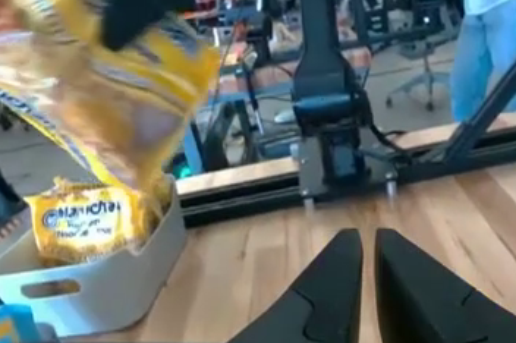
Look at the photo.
> How far off is the yellow Maruchan noodle packet seen at (109, 100) from the hand's fingertips in mm?
229 mm
